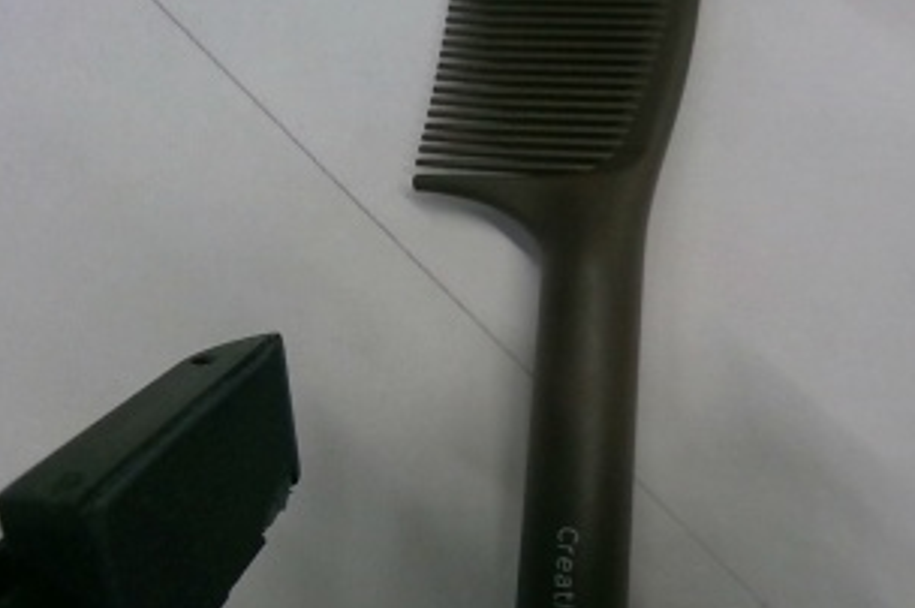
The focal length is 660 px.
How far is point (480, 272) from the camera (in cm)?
12.9
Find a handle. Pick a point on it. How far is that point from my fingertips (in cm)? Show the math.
Where the fingertips would meet: at (607, 374), depth: about 11.2 cm
Handle: at (576, 522), depth: about 10.7 cm
Forward = object depth - fingertip depth = 10.7 - 11.2 = -0.5 cm
Right of the fingertips: about -0.5 cm
Down from the fingertips: about 2.4 cm
Distance = sqrt(forward^2 + right^2 + down^2) = sqrt((-0.5)^2 + (-0.5)^2 + 2.4^2) = 2.5 cm
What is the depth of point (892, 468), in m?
0.124
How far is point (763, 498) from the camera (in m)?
0.123
